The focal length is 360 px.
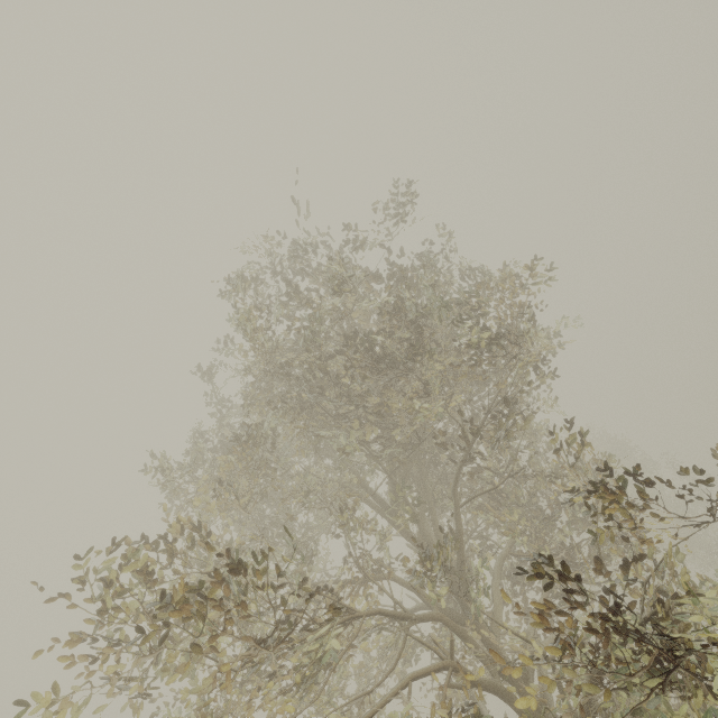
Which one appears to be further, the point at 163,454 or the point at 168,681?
the point at 163,454

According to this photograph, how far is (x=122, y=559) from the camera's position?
3969 mm

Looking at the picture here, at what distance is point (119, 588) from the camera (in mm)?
3920

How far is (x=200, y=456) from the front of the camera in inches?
344

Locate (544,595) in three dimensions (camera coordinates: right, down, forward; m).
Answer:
(4.13, 5.25, 7.99)

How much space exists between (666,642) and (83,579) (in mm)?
5549

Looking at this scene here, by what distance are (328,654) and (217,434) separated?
6932 millimetres

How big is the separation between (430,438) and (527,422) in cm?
366

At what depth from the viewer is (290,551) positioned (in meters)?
9.38

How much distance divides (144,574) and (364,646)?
3139 mm

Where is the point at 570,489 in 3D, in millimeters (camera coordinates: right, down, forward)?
(2655, 1641, 4508)

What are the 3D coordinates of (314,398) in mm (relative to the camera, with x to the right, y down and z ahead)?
(-812, 730, 6582)

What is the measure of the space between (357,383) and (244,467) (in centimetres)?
265

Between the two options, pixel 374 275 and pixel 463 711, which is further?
pixel 374 275

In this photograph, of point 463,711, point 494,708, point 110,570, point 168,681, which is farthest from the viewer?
point 494,708

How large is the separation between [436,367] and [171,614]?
4.44m

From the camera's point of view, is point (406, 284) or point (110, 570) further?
point (406, 284)

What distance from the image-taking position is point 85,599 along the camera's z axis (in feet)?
12.1

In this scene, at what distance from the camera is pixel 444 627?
8141 mm

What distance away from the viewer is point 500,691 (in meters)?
5.35

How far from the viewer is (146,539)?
14.6ft

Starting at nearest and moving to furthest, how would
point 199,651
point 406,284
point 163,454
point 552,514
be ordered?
point 199,651 < point 406,284 < point 163,454 < point 552,514

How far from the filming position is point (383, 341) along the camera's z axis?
20.7ft
